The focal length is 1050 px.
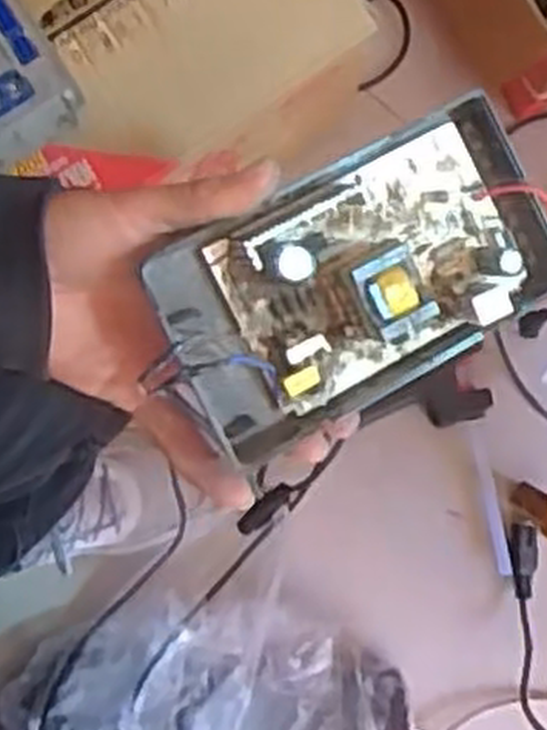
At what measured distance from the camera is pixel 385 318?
0.422 meters

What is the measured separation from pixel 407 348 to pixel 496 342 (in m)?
0.552

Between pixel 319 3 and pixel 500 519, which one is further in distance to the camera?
pixel 500 519

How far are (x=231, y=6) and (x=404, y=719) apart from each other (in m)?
0.600

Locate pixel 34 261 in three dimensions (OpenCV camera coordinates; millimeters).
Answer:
(-102, -45, 445)

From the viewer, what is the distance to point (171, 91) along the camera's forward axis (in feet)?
2.295

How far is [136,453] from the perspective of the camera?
3.028 ft

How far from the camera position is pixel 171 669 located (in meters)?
0.876

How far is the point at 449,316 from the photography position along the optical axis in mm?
457

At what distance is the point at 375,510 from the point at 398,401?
102mm

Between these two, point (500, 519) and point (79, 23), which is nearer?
point (79, 23)

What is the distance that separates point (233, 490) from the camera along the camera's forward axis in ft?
1.481

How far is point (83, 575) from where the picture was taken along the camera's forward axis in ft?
3.234

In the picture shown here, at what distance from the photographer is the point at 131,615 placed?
898 mm

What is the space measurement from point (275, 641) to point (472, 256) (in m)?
0.516

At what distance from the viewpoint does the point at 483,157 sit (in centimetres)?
45.8

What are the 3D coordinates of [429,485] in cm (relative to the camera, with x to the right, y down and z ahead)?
(14.1, 10.5, 98.1)

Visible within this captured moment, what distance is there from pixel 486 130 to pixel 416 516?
58.6 cm

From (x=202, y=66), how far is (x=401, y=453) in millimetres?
430

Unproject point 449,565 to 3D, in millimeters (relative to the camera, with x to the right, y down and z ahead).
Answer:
(157, 174, 981)
